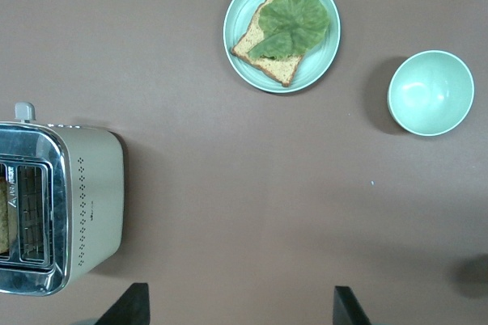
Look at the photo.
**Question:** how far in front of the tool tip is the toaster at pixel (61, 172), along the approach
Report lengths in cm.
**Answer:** Estimated 26.7 cm.

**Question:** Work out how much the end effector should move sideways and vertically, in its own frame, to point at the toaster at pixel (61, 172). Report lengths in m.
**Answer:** Move 0.263 m to the left and 0.055 m up.

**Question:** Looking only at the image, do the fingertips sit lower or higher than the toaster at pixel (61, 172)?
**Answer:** In the image, the fingertips appear lower than the toaster at pixel (61, 172).

